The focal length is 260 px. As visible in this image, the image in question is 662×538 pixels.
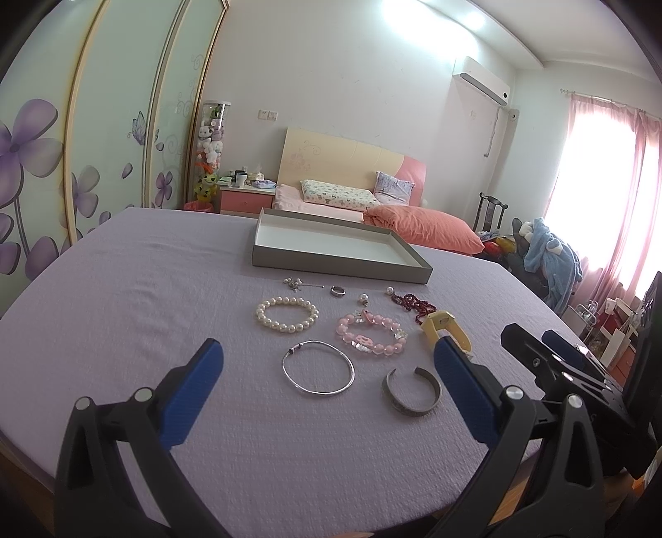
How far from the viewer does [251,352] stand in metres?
0.241

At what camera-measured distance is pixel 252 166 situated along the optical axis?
7.079ft

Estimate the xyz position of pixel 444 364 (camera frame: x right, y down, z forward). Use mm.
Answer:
(50, 41, 97)

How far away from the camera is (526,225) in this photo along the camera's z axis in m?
1.738

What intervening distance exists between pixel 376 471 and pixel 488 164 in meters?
3.525

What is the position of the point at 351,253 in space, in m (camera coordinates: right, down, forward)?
(0.045, -0.034, 0.518)

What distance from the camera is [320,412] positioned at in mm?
199

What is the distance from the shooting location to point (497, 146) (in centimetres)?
249.8

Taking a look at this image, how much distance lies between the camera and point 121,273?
27.8cm

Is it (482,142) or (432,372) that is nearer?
(432,372)

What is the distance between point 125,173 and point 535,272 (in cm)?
289.6

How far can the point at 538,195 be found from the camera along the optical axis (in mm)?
2007

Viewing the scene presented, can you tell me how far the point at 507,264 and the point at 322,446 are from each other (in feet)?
8.636

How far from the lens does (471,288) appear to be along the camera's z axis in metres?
0.520

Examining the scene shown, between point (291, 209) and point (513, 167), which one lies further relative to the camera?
point (513, 167)

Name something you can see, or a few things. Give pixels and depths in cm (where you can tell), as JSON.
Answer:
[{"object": "yellow watch", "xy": [445, 327], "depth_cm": 33.3}, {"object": "ring", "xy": [338, 291]}, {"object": "thin silver bangle", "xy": [317, 366]}, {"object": "pink bead bracelet", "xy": [370, 337]}, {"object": "grey cuff", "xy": [412, 391], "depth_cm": 23.9}, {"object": "empty grey tray", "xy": [339, 265], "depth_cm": 41.4}]

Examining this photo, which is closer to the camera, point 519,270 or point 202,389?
point 202,389

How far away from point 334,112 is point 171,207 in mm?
1701
